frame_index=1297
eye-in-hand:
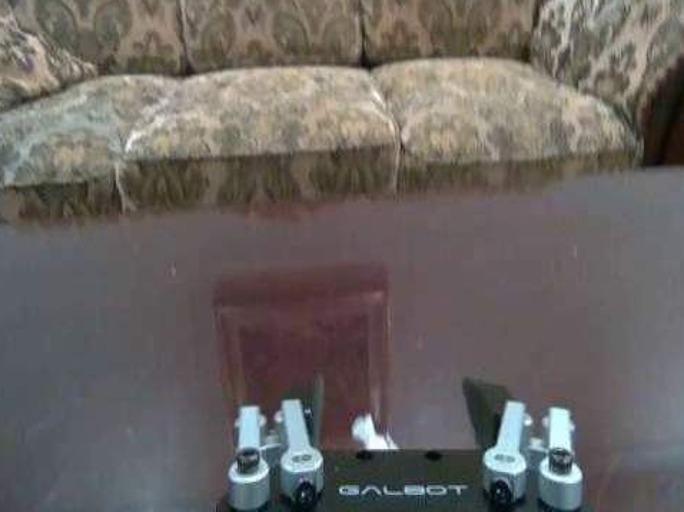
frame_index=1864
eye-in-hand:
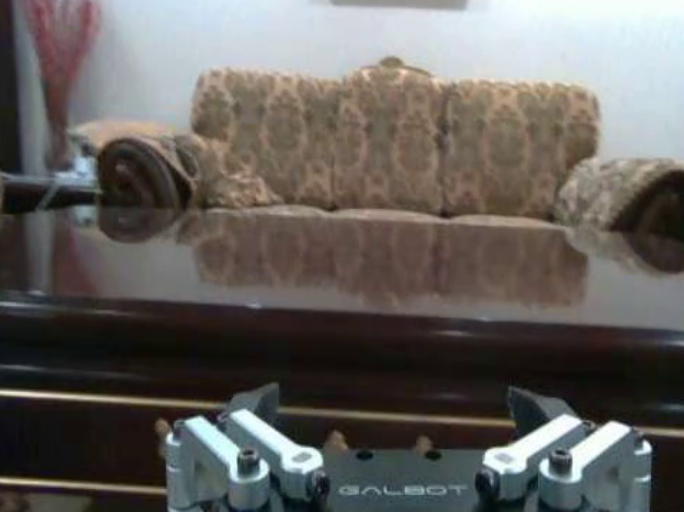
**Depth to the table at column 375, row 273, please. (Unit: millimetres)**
722 mm.

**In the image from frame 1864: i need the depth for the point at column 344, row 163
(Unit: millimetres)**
2345 mm.

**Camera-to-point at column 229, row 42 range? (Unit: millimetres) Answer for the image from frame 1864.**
2685 mm.

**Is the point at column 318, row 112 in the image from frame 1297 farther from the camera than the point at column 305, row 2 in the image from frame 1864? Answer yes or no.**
No.

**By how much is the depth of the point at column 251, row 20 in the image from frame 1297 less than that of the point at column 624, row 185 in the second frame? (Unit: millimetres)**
274 mm.

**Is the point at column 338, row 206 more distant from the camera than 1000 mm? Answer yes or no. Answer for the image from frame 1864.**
Yes.

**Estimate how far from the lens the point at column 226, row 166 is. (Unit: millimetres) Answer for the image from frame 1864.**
2070 mm.

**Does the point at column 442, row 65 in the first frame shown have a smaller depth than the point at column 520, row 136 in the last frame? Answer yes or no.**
Yes.

